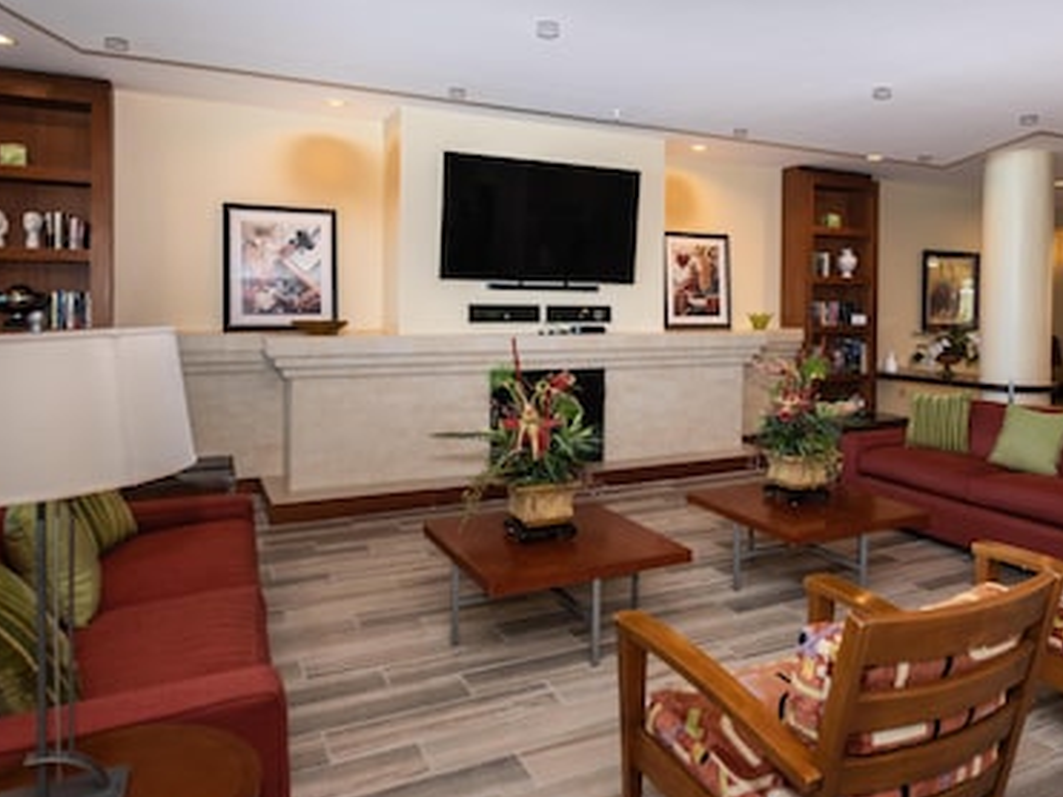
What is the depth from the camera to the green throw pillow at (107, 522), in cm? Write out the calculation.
Edge pixels: (75, 497), (110, 551)
Physical span across the view ≈ 25.5 cm
Span in pixels = √((110 - 75)² + (551 - 497)²) = 64 px
Focal length ≈ 820 px
Distance = focal length · physical span / span in pixels = 820 · 25.5 / 64 = 326.7 cm
